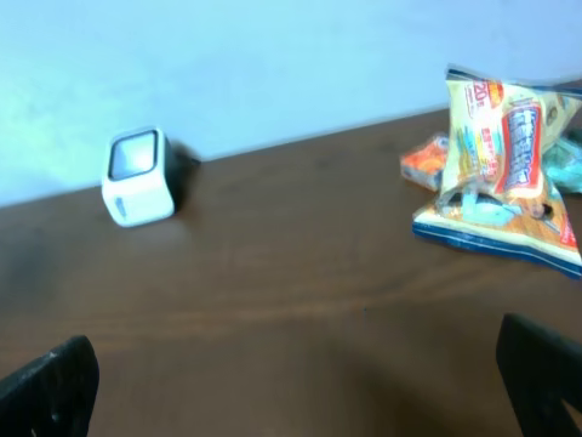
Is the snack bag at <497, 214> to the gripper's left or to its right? It's right for the snack bag at <497, 214>.
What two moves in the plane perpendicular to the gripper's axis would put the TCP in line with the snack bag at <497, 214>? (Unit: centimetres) The gripper should go 17.6 centimetres to the right and 6.3 centimetres down.
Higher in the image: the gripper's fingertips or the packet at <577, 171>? The packet at <577, 171> is higher in the image.
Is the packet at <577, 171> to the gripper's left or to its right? It's right for the packet at <577, 171>.
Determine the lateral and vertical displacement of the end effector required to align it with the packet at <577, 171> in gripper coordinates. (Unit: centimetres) The alignment correction needed for the packet at <577, 171> in the gripper's own frame is 27.2 centimetres to the right and 4.2 centimetres down.
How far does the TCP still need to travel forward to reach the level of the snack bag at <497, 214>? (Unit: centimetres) The snack bag at <497, 214> is 22.8 centimetres ahead.
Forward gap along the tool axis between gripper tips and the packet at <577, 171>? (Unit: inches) 11.0 inches in the pointing direction.
